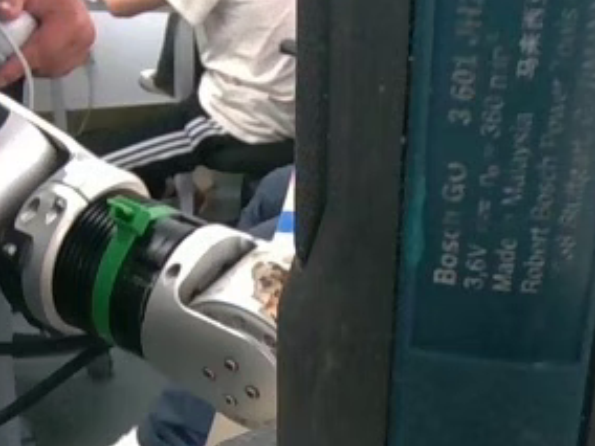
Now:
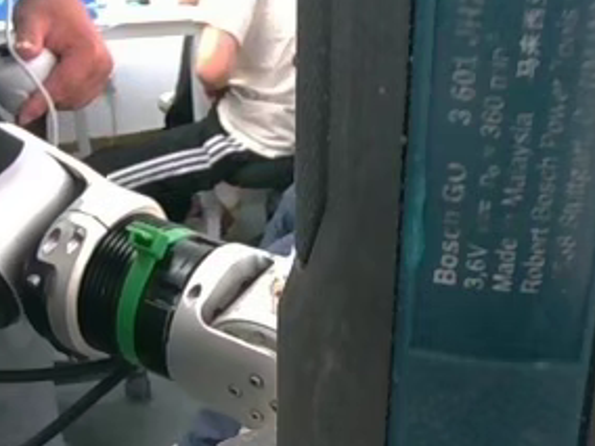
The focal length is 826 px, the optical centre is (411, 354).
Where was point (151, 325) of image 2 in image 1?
[127, 302]
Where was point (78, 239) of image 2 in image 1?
[57, 210]
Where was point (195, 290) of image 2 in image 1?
[174, 269]
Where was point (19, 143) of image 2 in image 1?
[5, 111]
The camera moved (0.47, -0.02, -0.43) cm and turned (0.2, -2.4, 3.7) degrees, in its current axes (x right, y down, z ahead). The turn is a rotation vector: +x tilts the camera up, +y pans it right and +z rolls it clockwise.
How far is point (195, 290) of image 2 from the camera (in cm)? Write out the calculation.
Same point in image 1: (174, 269)
Lens distortion: small
With the camera's turn undone = (174, 269) rotated by (-0.2, 2.4, -3.7) degrees = (206, 287)
Parallax in x = 206 - 195 = 11 px
Pixels from centre = 206 - 411 = -205 px
Depth = (focal length * move right - pixels from centre * move ahead) / parallax = (826 * 0.47 - (-205) * (-0.43)) / 11 = (388.22 - 88.15) / 11 = 300.07 / 11 = 27.3 cm
